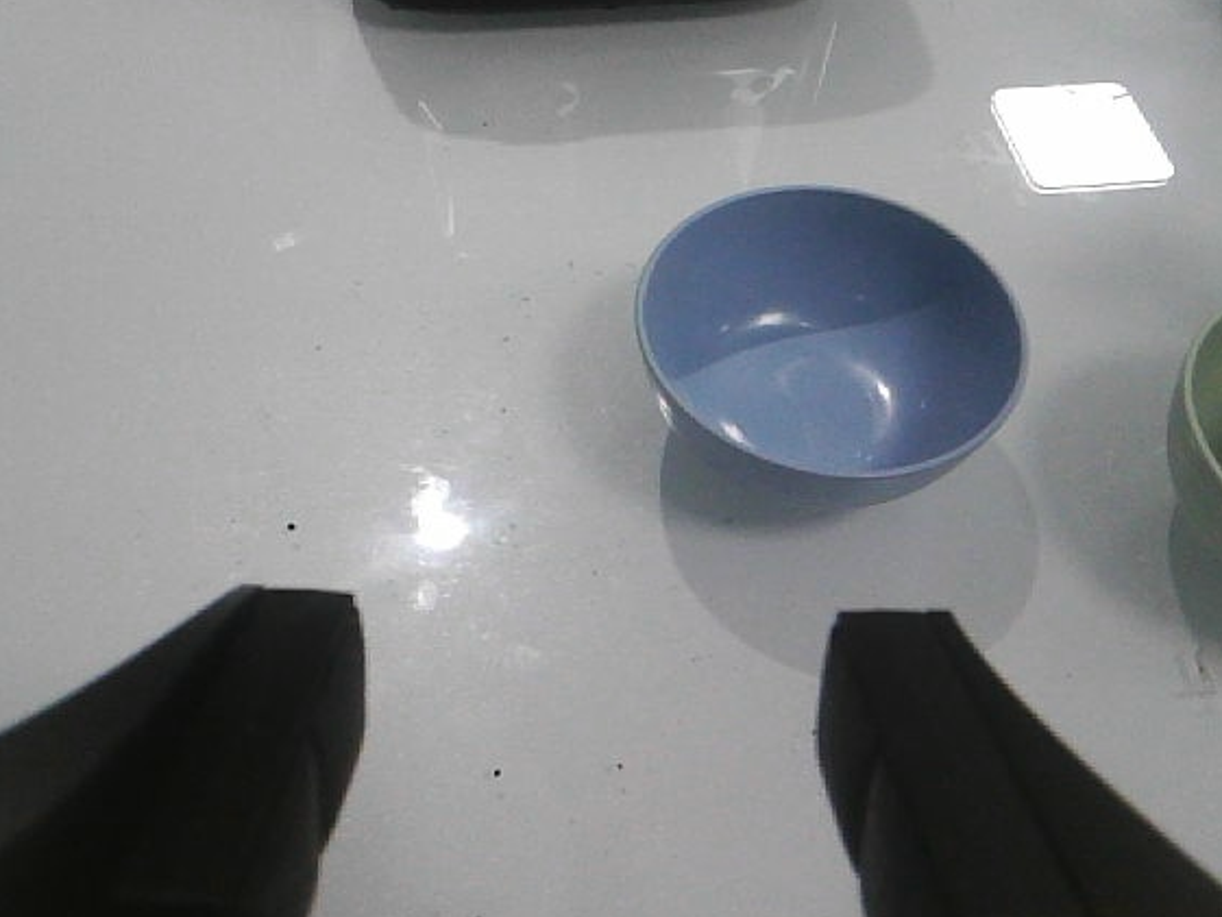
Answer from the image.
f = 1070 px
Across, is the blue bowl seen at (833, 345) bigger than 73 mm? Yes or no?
yes

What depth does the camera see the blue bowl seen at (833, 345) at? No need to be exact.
0.43 m

